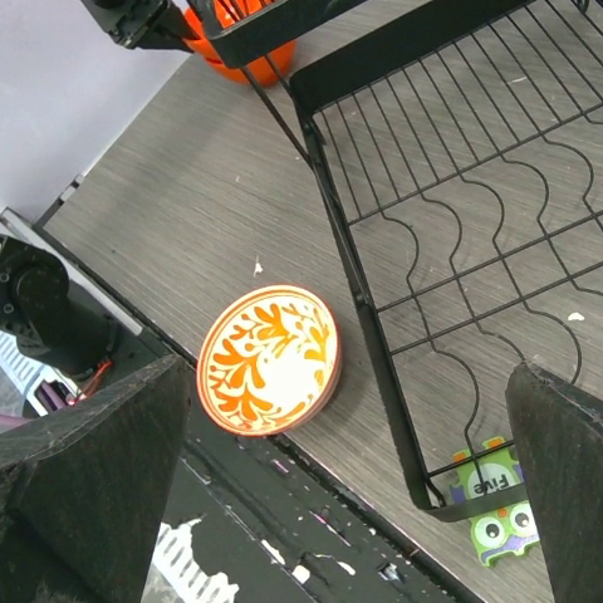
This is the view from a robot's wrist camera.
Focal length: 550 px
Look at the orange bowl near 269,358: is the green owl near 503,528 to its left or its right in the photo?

Right.

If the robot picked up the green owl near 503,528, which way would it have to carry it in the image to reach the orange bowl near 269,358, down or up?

Up.

